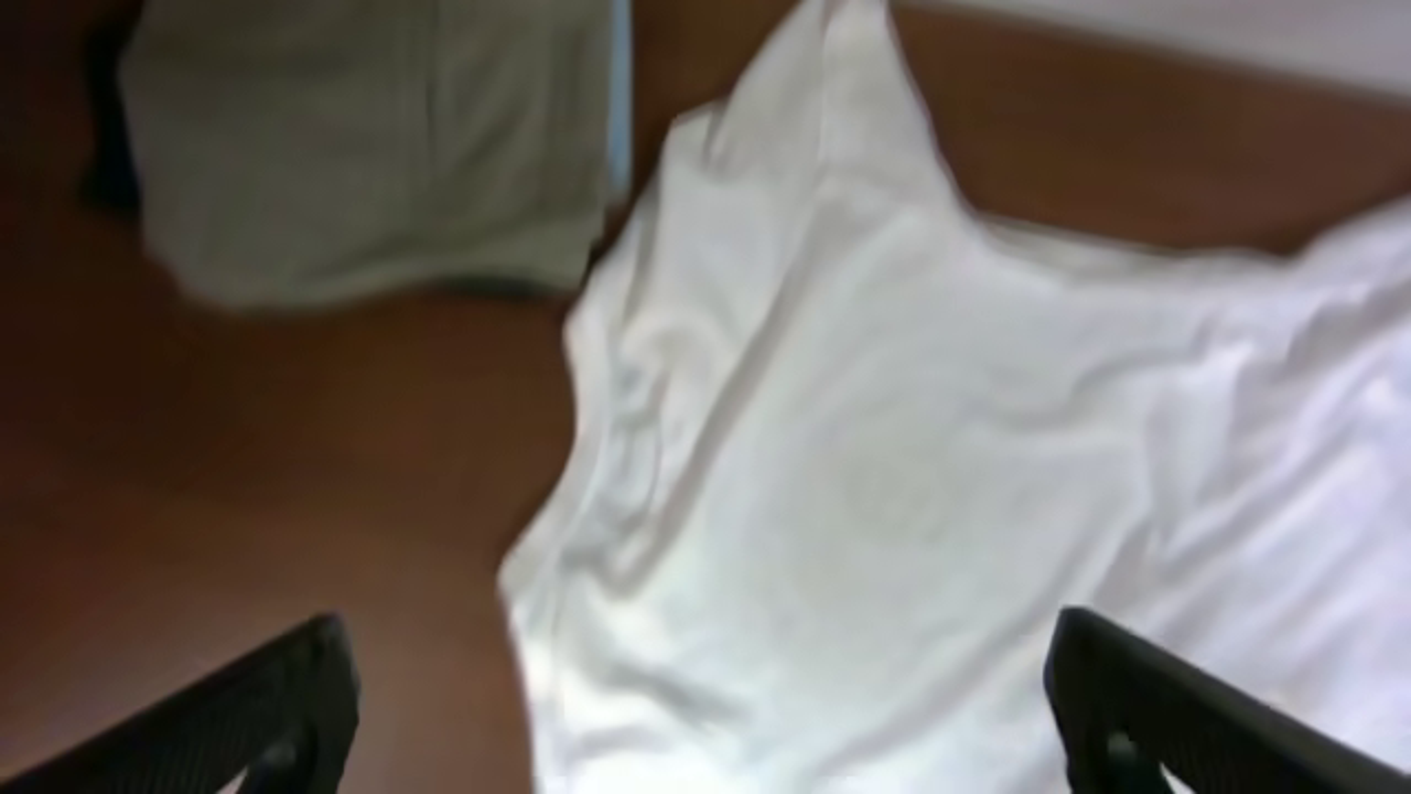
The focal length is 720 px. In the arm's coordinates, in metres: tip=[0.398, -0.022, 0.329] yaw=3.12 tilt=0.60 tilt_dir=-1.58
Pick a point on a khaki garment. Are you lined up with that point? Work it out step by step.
Khaki garment: at (364, 142)
Spot straight below the gripper: (711, 535)
Gap right in the picture ≈ -0.201 m
Gap up in the picture ≈ 0.223 m
Picture right, in the arm's axes = (cos(yaw), sin(yaw)) = (cos(3.12), sin(3.12)) = (-1.000, 0.022)
Picture up, in the arm's axes = (-sin(yaw), cos(yaw)) = (-0.022, -1.000)
Move = gap right × picture right + gap up × picture up = -0.201 × (-1.000, 0.022) + 0.223 × (-0.022, -1.000) = (0.196, -0.227) m
Goal = tip + move = (0.398, -0.022) + (0.196, -0.227) = (0.594, -0.249) m
Distance to move = √(0.196² + (-0.227)²) = 0.300 m
Lined up (within 0.02 m)? 0.300 ≥ 0.02, so no
